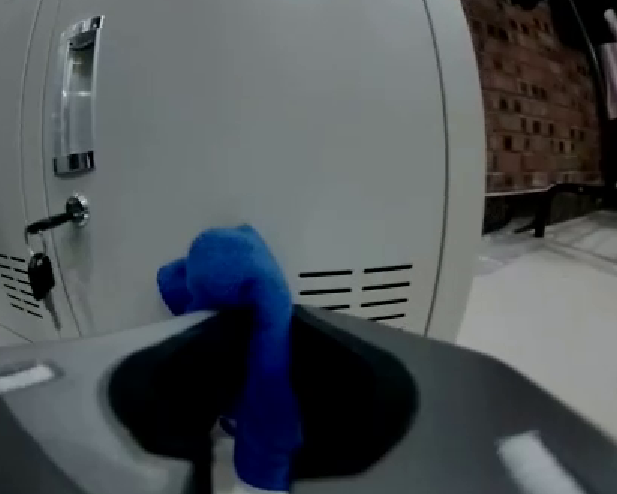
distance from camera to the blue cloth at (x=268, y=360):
0.103 metres
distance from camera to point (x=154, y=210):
0.105 metres
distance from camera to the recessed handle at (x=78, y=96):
0.074 metres
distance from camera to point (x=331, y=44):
0.087 metres
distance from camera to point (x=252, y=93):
0.092 metres
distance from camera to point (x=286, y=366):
0.106 metres
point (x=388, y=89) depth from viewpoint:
0.098 metres
